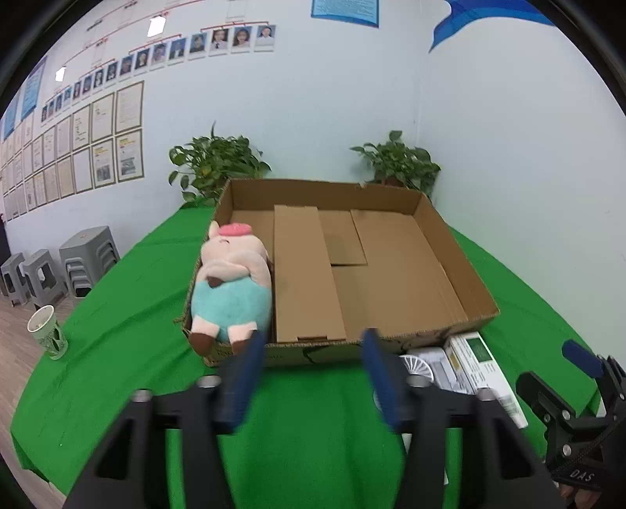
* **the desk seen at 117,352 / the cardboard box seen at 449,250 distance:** 27 in
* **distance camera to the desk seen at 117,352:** 12 in
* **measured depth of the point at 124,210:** 56 in
